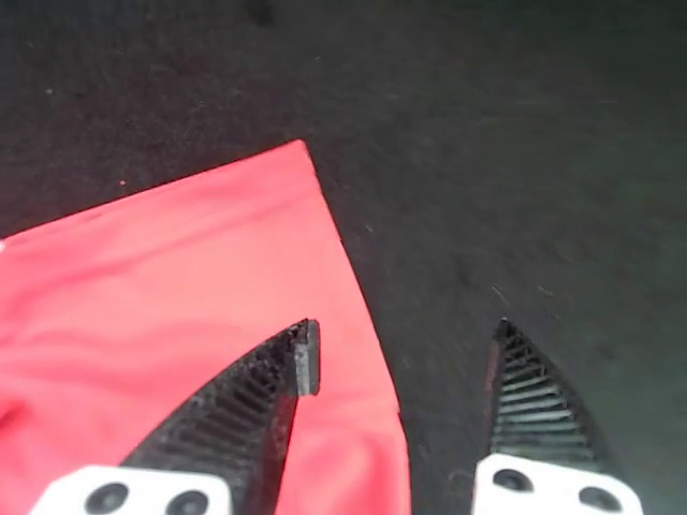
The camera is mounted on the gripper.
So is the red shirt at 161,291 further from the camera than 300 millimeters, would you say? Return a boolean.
False
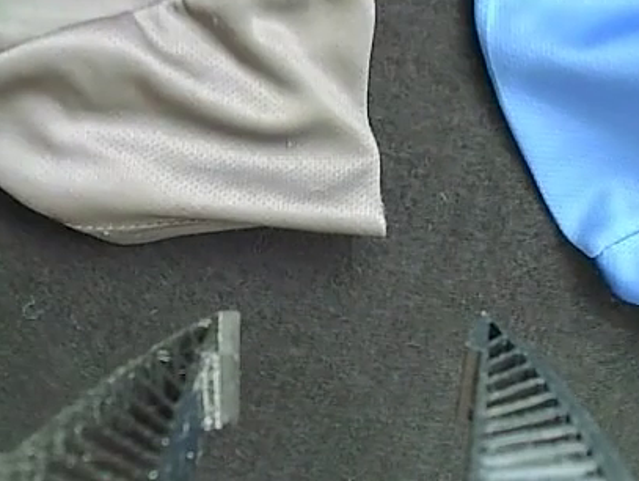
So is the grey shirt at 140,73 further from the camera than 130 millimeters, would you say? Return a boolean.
True
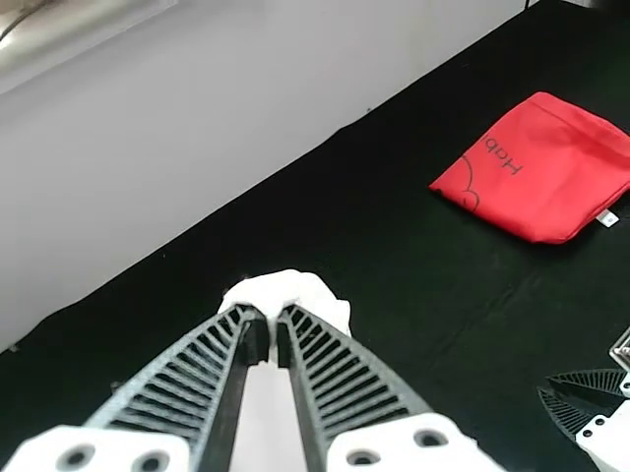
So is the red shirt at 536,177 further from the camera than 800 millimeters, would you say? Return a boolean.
False
